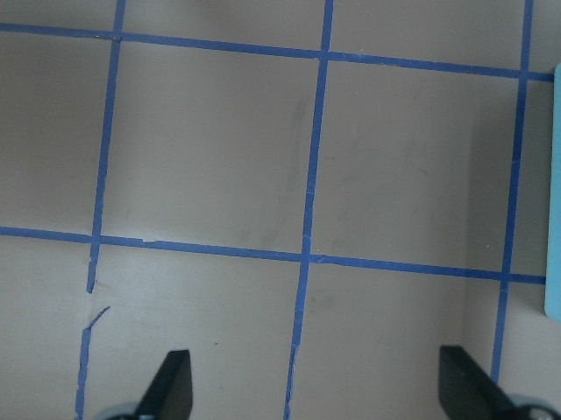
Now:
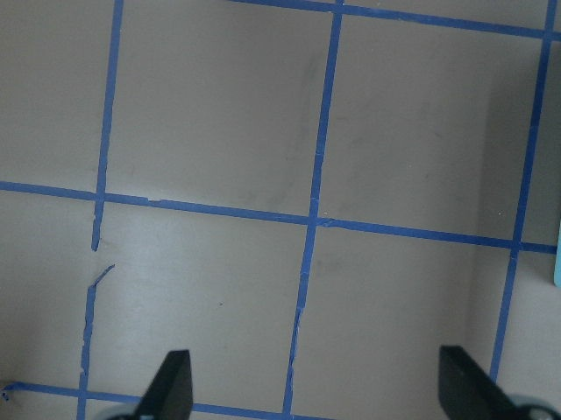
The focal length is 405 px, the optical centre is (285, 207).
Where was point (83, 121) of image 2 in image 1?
[80, 166]
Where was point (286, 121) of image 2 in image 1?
[277, 161]
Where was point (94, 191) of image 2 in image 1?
[89, 234]
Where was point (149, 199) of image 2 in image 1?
[144, 241]
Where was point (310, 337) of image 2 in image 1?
[306, 375]
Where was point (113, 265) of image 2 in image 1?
[108, 307]
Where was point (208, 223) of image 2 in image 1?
[202, 263]
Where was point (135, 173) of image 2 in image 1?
[130, 215]
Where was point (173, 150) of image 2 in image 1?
[167, 192]
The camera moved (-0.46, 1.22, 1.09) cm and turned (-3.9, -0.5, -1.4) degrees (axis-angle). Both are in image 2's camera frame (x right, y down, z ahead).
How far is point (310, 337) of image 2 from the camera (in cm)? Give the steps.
Match in image 1: (306, 375)
Lens distortion: small
Without the rotation = (306, 375) rotated by (3.9, 0.5, 1.4) degrees = (305, 344)
Disparity in y = 344 - 337 = 7 px, too small to triangulate
Estimated depth ≈ 48.0 cm
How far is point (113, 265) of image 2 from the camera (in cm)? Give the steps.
Match in image 1: (108, 307)
Lens distortion: small
Without the rotation = (108, 307) rotated by (3.9, 0.5, 1.4) degrees = (113, 274)
Disparity in y = 274 - 265 = 9 px, too small to triangulate
Estimated depth ≈ 47.3 cm
